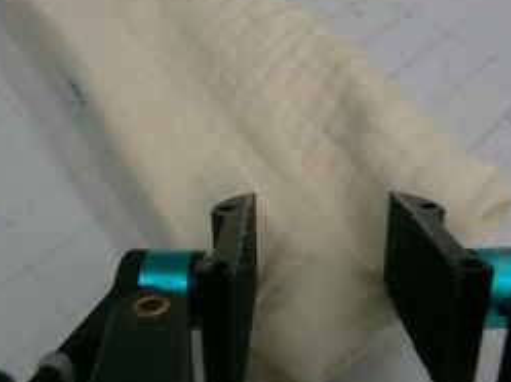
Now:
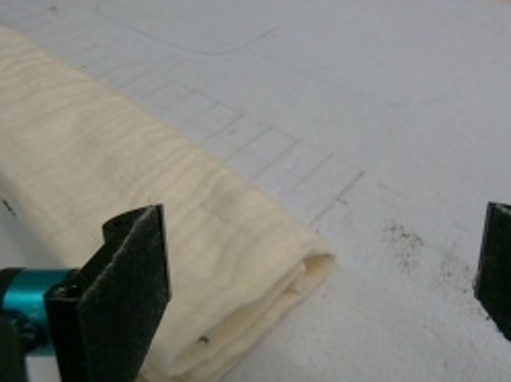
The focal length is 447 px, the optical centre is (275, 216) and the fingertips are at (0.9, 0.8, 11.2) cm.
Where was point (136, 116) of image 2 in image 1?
out of view
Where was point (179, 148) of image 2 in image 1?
[292, 29]
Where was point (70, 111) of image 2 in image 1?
out of view
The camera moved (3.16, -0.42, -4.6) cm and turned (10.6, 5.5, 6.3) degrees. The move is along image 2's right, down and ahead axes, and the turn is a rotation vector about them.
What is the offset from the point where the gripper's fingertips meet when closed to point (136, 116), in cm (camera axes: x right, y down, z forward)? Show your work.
Match in image 1: out of view, so can't triangulate
Estimated depth ≈ 20.5 cm
Right of the camera = (x − centre x) × depth / focal length = (136 − 275) × 20.5 / 447 = -6.4 cm
Down from the camera = (y − centre y) × depth / focal length = (116 − 216) × 20.5 / 447 = -4.6 cm
Offset = (right, down, depth) − fingertips = (-6.4, -4.6, 20.5) − (0.9, 0.8, 11.2) = (-7.3, -5.4, 9.3) cm
Between the fingers? no
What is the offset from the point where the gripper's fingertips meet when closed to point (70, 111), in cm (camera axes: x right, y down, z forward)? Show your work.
Match in image 1: out of view, so can't triangulate
Estimated depth ≈ 20.8 cm
Right of the camera = (x − centre x) × depth / focal length = (70 − 275) × 20.8 / 447 = -9.5 cm
Down from the camera = (y − centre y) × depth / focal length = (111 − 216) × 20.8 / 447 = -4.9 cm
Offset = (right, down, depth) − fingertips = (-9.5, -4.9, 20.8) − (0.9, 0.8, 11.2) = (-10.4, -5.7, 9.6) cm
Between the fingers? no
